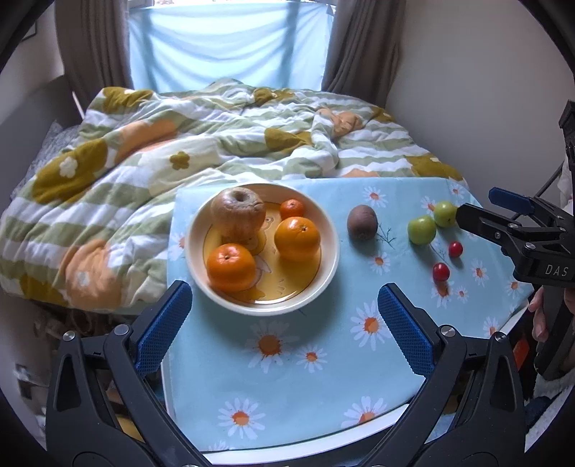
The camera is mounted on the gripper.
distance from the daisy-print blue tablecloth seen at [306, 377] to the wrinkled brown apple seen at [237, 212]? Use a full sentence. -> Going straight from the daisy-print blue tablecloth seen at [306, 377] to the wrinkled brown apple seen at [237, 212] covers 20.8 cm.
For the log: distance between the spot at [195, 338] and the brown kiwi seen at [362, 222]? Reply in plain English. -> Straight-line distance, the spot at [195, 338] to the brown kiwi seen at [362, 222]: 27.2 cm.
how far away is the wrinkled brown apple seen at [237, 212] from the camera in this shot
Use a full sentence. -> The range from the camera to the wrinkled brown apple seen at [237, 212] is 25.3 cm.
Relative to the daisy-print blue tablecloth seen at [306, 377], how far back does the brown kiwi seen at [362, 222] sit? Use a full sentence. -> Subtracting the depth of the daisy-print blue tablecloth seen at [306, 377] from that of the brown kiwi seen at [362, 222] gives 10.6 cm.
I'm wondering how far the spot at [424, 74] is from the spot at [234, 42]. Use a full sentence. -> Measured in 3D, the distance from the spot at [234, 42] to the spot at [424, 74] is 113.5 cm.
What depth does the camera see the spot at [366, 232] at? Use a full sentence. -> The photo places the spot at [366, 232] at a depth of 30.7 cm.
